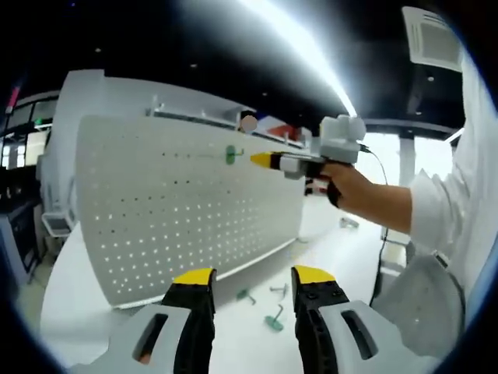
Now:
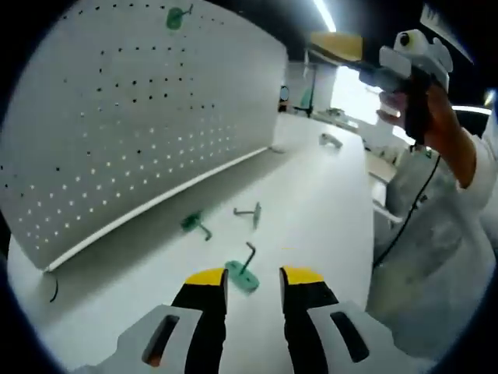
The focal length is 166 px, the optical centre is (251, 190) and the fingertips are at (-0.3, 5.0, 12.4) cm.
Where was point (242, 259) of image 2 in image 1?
[275, 314]
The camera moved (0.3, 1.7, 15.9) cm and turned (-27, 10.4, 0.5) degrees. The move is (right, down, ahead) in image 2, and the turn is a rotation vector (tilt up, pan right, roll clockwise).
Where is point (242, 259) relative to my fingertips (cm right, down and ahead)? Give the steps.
Same point in image 1: (275, 314)
Lens distortion: too large to triangulate
Estimated depth ≈ 19.6 cm
Right of the camera ≈ -1.1 cm
Down from the camera ≈ 8.6 cm
From the fingertips = (right, down, depth) − fingertips = (-1.1, 8.6, 19.6) − (-0.3, 5.0, 12.4) = (-0.8, 3.6, 7.2) cm
Between the fingers? no
